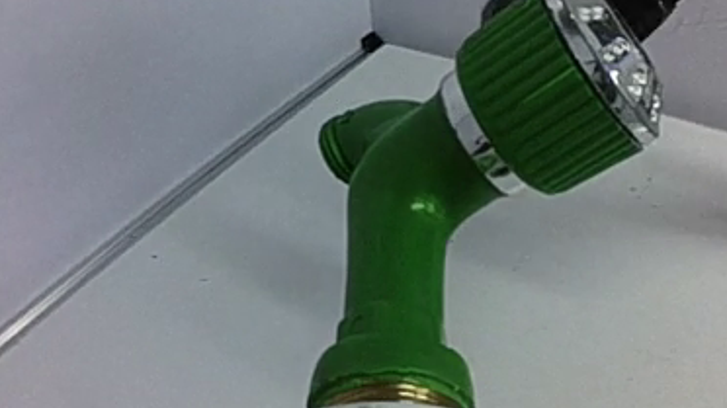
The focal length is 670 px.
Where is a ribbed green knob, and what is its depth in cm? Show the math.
Pixel: (552, 122)
Endpoints: (500, 13), (590, 177)
Apparent size = √((590 - 500)² + (177 - 13)²) = 187 px
Real size ≈ 3.4 cm
Depth = focal length × real size / apparent size = 670 × 3.4 / 187 = 12.2 cm
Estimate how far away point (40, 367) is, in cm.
49.9
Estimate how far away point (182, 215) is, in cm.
66.4
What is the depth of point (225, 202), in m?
0.678
